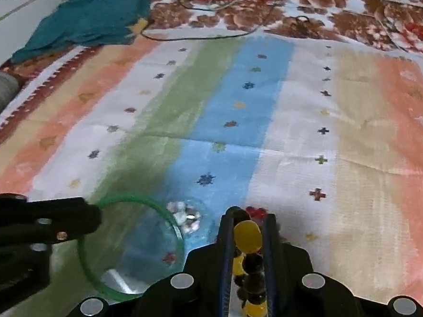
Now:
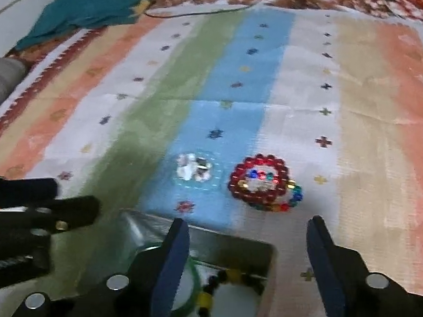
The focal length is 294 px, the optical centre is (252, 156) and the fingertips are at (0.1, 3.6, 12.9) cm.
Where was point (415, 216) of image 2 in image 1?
[406, 275]
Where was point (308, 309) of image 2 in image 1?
out of view
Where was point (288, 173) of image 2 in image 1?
[279, 229]
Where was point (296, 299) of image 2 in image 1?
out of view
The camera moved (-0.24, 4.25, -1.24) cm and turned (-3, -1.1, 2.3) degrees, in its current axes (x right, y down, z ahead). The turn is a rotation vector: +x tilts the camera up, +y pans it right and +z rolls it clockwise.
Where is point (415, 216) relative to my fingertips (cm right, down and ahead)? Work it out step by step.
Match in image 1: (406, 275)
Lens distortion: too large to triangulate
Depth ≈ 28.0 cm
Right of the camera ≈ 17.7 cm
Down from the camera ≈ 6.5 cm
From the fingertips = (right, down, depth) − fingertips = (17.7, 6.5, 28.0) − (0.1, 3.6, 12.9) = (17.6, 2.9, 15.1) cm
Between the fingers? no
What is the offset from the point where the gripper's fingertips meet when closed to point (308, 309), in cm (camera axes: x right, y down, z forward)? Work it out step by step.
Match in image 1: out of view, so can't triangulate
Depth ≈ 22.1 cm
Right of the camera ≈ 4.7 cm
Down from the camera ≈ 12.9 cm
From the fingertips = (right, down, depth) − fingertips = (4.7, 12.9, 22.1) − (0.1, 3.6, 12.9) = (4.6, 9.3, 9.2) cm
Between the fingers? no
